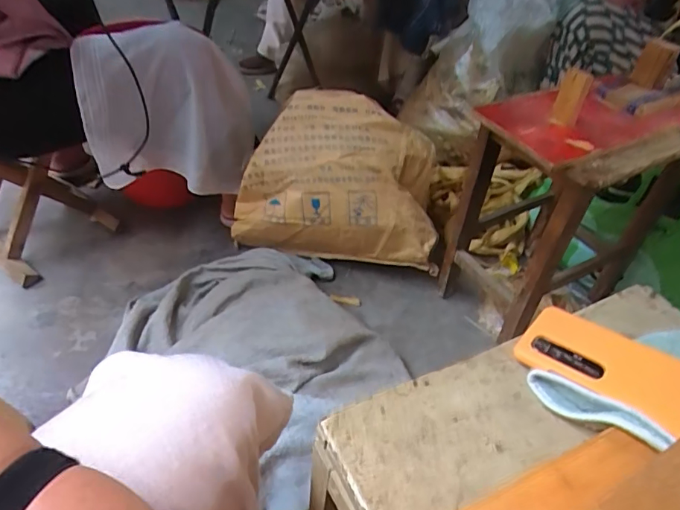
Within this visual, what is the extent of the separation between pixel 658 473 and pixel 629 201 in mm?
947

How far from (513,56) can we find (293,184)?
75.8cm

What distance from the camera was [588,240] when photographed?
3.555ft

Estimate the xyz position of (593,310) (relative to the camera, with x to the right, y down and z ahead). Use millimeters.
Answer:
(238, 52, 450)

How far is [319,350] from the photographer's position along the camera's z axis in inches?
31.99

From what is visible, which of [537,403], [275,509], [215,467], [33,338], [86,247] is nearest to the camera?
[215,467]

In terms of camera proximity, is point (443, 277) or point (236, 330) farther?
point (443, 277)

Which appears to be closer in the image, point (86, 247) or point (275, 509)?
point (275, 509)

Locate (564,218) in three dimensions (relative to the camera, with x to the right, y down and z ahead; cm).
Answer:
(33.3, -5.4, 71.2)

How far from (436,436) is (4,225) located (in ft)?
3.991

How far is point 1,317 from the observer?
0.969 meters

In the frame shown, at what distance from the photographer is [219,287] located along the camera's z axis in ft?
3.168

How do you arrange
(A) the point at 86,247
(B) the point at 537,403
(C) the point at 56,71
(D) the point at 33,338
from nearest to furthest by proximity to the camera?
1. (B) the point at 537,403
2. (C) the point at 56,71
3. (D) the point at 33,338
4. (A) the point at 86,247

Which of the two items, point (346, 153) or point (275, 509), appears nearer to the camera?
point (275, 509)

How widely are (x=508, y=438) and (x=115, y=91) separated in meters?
0.813

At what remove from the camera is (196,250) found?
3.679 feet

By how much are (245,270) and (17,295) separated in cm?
49.0

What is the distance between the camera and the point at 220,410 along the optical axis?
0.349 metres

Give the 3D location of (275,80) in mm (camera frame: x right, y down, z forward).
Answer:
(-254, -694, 1901)

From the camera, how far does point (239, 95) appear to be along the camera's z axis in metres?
0.893

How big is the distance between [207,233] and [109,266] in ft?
0.752

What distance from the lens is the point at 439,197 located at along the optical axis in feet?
4.178

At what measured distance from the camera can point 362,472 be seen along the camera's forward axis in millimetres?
319
